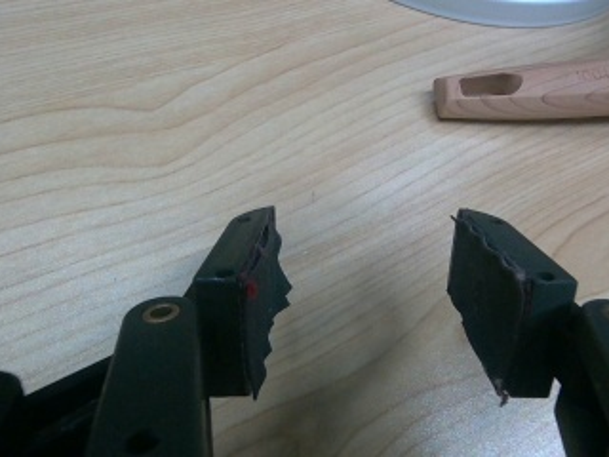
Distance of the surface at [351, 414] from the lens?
~10.8 cm

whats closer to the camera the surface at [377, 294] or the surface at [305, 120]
the surface at [377, 294]

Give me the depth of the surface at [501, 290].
~7.6 cm

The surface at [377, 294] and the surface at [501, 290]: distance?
~5.2 cm

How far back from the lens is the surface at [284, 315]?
~12.0 cm

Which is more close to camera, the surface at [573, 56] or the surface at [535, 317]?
the surface at [535, 317]

